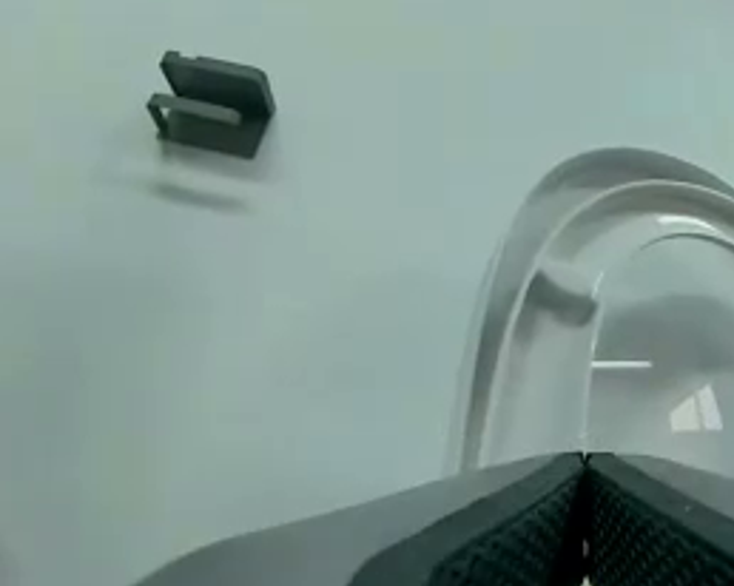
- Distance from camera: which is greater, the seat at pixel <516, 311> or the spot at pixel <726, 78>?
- The farther one is the spot at pixel <726, 78>.
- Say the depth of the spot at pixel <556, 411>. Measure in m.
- Approximately 0.265 m.
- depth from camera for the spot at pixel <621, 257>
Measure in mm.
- Roughly 290 mm.
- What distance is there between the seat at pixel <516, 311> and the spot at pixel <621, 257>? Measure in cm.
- About 10.3 cm.
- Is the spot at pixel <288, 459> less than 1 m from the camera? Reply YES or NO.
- YES
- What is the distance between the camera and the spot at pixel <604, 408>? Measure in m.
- About 0.314 m from the camera.
